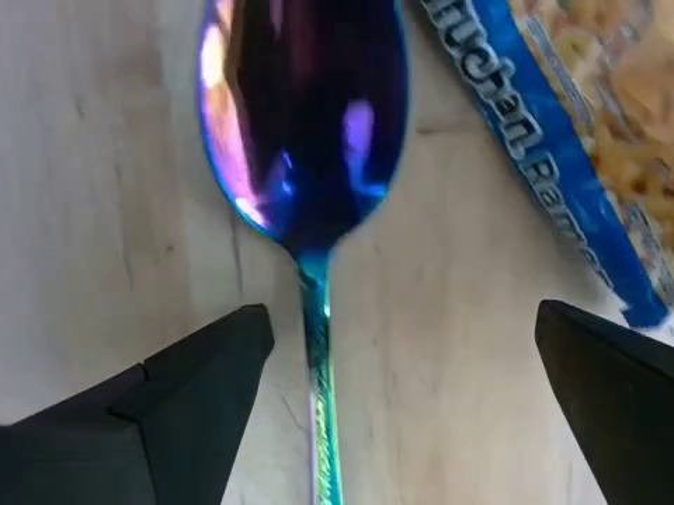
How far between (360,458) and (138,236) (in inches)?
3.08

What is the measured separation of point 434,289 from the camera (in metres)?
0.117

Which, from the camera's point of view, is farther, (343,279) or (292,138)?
(343,279)

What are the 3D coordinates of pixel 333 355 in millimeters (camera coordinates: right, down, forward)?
(-1, 26, 116)

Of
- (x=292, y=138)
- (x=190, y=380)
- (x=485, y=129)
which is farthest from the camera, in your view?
(x=485, y=129)

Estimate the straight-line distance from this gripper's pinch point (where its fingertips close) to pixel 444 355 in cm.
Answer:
1.8

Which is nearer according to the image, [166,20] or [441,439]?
[166,20]

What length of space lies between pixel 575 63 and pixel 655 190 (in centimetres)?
3.3

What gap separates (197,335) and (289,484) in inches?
2.20

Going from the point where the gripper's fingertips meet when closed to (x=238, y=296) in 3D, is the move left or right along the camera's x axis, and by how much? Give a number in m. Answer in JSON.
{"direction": "left", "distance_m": 0.042}

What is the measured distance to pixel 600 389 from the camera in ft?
0.264

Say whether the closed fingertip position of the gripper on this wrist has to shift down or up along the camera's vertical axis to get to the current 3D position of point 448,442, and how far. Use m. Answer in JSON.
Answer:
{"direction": "down", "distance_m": 0.034}

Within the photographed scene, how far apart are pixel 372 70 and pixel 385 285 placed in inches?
2.01

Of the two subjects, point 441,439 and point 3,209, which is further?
point 441,439

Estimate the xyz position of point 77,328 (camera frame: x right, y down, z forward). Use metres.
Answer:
(-0.058, 0.017, 0.106)

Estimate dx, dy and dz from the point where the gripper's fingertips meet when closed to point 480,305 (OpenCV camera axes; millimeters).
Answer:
(20, -4, 11)

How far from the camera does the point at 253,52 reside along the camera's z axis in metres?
0.087

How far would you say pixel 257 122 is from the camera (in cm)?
9.1

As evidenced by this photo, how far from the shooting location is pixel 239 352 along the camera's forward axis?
0.091 metres

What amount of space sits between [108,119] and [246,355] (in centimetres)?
5.9

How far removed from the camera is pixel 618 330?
84 millimetres

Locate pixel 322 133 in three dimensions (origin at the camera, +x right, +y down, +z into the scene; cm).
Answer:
(-0.3, -2.4, 9.2)

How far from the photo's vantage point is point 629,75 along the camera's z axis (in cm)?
8.9

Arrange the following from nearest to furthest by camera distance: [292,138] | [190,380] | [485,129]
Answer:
[190,380] < [292,138] < [485,129]

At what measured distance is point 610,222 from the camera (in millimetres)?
101

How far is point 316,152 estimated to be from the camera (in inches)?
3.68
